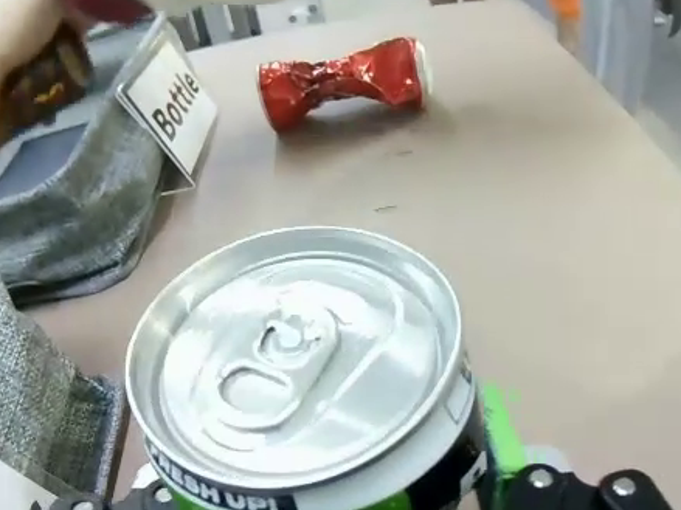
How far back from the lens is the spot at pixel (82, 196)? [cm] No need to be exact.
29
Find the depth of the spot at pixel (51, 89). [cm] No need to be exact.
32
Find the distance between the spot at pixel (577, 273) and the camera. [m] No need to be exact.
0.26
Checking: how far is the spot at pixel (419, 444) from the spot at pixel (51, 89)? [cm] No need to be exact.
34
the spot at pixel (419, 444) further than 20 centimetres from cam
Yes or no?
no
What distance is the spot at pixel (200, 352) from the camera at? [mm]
91
